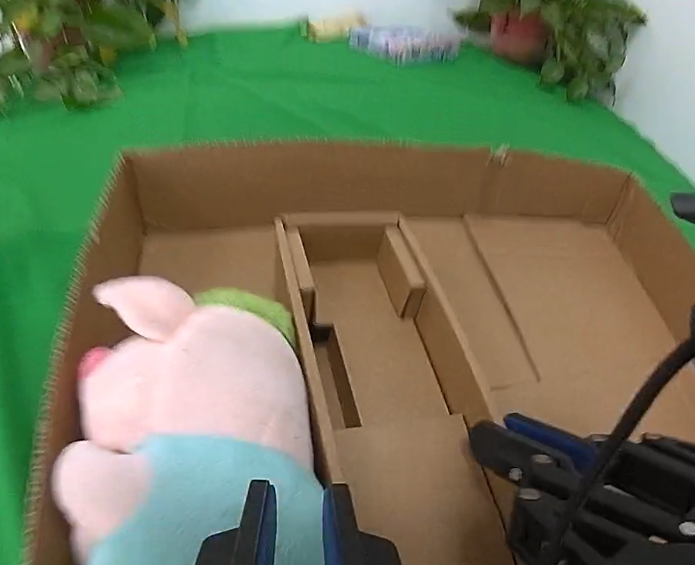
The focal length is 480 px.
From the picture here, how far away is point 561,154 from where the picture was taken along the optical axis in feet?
1.988

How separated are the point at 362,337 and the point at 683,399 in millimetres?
267

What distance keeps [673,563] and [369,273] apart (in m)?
0.252

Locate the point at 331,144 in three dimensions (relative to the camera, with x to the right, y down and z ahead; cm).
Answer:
(-1.0, -10.0, 33.3)

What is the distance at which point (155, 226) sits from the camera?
34.7cm

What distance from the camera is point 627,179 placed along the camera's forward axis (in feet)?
1.311

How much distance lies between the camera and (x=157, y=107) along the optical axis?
573 millimetres

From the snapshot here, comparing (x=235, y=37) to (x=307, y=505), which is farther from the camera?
(x=235, y=37)

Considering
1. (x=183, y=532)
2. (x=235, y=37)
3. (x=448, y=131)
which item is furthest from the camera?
(x=235, y=37)

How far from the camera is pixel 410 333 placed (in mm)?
280

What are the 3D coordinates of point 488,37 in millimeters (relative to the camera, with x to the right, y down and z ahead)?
(335, -583, 973)

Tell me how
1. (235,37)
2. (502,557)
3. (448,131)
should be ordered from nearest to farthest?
(502,557) → (448,131) → (235,37)

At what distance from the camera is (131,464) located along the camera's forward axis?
0.418 ft

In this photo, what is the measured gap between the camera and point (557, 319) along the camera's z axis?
0.333 m

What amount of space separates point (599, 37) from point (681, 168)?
28.4 cm

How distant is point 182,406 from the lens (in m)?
0.146

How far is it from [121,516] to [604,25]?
1.033 meters

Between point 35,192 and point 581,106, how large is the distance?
0.897 metres

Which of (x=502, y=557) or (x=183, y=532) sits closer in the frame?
(x=183, y=532)

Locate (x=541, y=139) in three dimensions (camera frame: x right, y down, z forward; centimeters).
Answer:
(28.0, -21.5, 62.7)

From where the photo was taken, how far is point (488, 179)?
38.1cm

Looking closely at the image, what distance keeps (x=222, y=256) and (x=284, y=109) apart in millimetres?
319

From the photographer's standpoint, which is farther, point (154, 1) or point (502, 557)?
point (154, 1)
